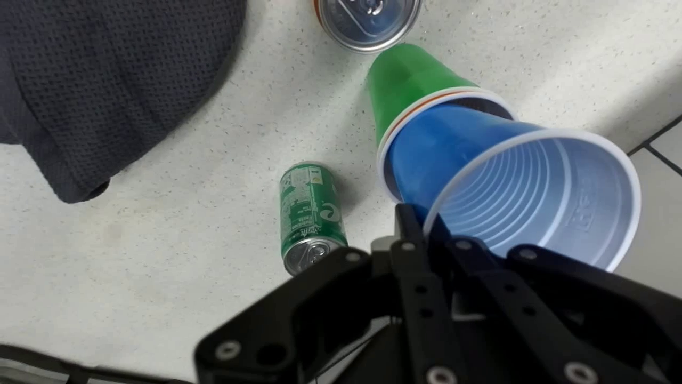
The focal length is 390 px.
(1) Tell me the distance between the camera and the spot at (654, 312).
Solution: Approx. 0.094 m.
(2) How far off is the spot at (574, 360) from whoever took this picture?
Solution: Approx. 0.073 m.
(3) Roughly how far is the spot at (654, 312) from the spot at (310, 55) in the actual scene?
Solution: Approx. 0.284 m.
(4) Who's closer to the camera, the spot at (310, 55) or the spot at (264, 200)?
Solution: The spot at (310, 55).
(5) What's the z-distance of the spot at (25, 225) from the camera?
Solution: Approx. 0.394 m.
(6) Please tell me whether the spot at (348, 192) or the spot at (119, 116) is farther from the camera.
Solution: The spot at (348, 192).
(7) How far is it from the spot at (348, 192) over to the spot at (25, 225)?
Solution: Approx. 0.329 m.
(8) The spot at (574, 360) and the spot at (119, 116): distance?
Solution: Approx. 0.290 m.
